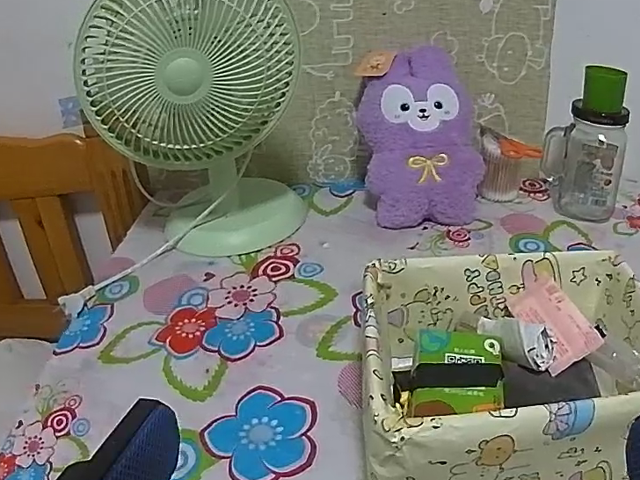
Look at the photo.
I'm curious, is the purple plush bunny wider than 20 cm? Answer in JSON.
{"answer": false}
What horizontal direction, left or right, takes the green cap at (605, 85) to the purple plush bunny in this picture? Answer in JSON.
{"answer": "left"}
Would a person carrying the green desk fan over to the green cap at (605, 85) have to move it toward the right or the left side of the photo? Answer in JSON.
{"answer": "right"}
The pale yellow fabric box at (473, 462) doesn't move. Which direction in the frame, up or down, does the green cap at (605, 85) have to travel to reach it? Answer in JSON.
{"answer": "down"}
Could you work out how the pale yellow fabric box at (473, 462) must move to reach the purple plush bunny at (415, 112), in terms of the camera's left/right, up/down and forward/back? Give it in centimetres. Positive means right and down and forward. Answer in JSON.
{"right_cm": -2.0, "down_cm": -26.8, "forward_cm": 34.4}
Where is the pale yellow fabric box at (473, 462) vertically in the frame compared to the green desk fan, up or down? Answer in JSON.
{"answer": "down"}
Is the green desk fan farther from the camera or closer to it than the pale yellow fabric box at (473, 462)? Answer in JSON.
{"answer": "farther"}
The green cap at (605, 85) stays put while the pale yellow fabric box at (473, 462) is moved to it. Is that move closer to the camera or farther from the camera? Answer in JSON.
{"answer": "farther"}
